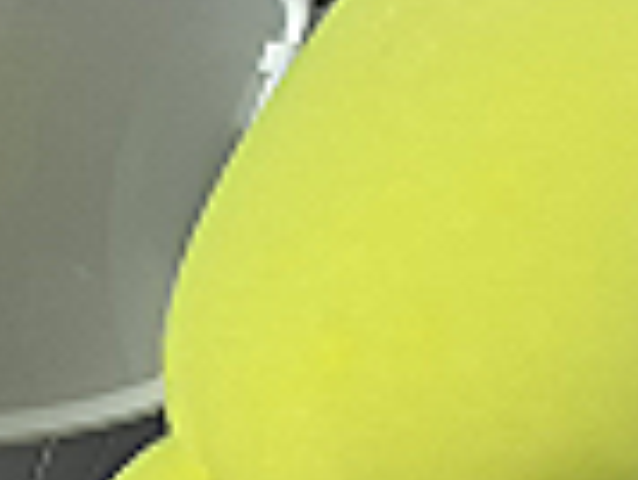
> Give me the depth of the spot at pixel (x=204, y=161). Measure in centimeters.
Roughly 39.8 centimeters.
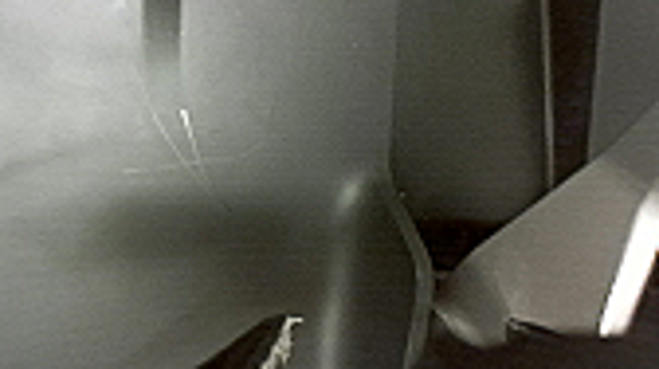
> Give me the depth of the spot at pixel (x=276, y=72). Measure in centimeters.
Roughly 18.5 centimeters.
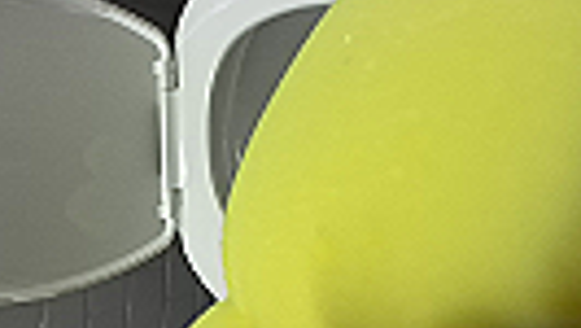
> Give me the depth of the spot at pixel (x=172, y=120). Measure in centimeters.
Roughly 49.2 centimeters.
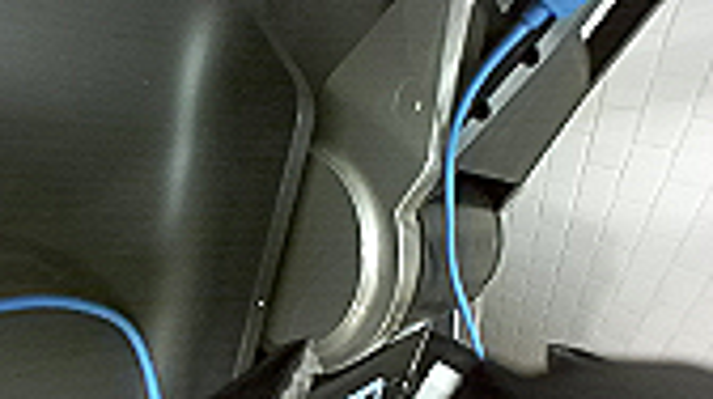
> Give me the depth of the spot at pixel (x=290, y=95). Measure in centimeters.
Roughly 17.6 centimeters.
